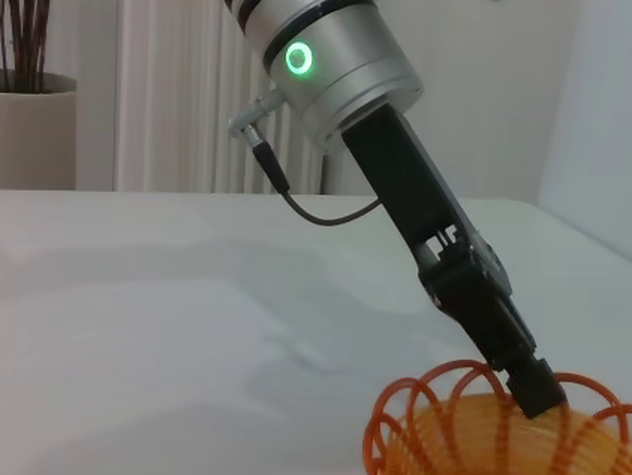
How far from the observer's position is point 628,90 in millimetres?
742

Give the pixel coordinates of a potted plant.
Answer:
(8, 86)

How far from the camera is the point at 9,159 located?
87.59 inches

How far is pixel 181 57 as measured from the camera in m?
1.870

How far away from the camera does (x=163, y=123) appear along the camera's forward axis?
1910 millimetres

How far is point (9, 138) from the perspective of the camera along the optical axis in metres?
2.204

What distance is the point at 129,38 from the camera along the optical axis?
6.027 feet

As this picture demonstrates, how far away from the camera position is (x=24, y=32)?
8.015ft
